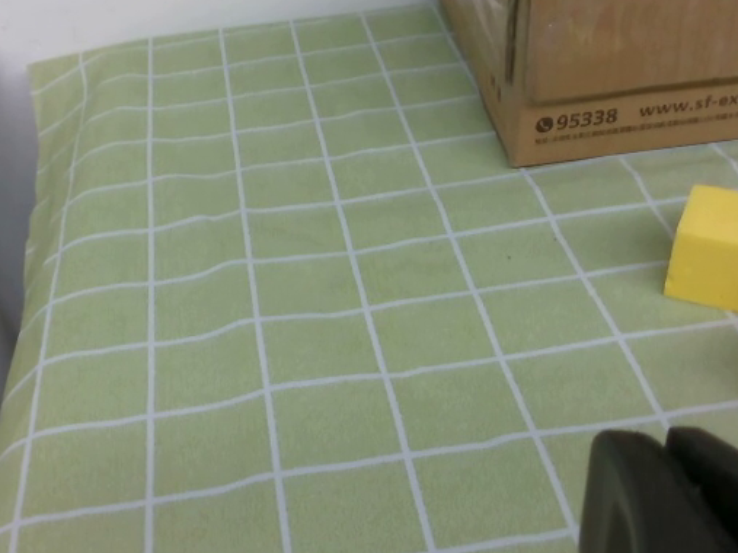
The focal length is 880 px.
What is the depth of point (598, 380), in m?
0.34
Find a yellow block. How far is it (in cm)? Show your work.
Location: (727, 232)
Opposite edges: (711, 304), (735, 192)
Size in pixels = sqrt((735 - 711)^2 + (304 - 192)^2) = 115 px
Physical size: about 4.7 cm
Distance from the camera = focal length * physical size / size in pixels = 880 * 4.7 / 115 = 36.0 cm
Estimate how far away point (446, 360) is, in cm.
35.5
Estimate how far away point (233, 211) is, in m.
0.44
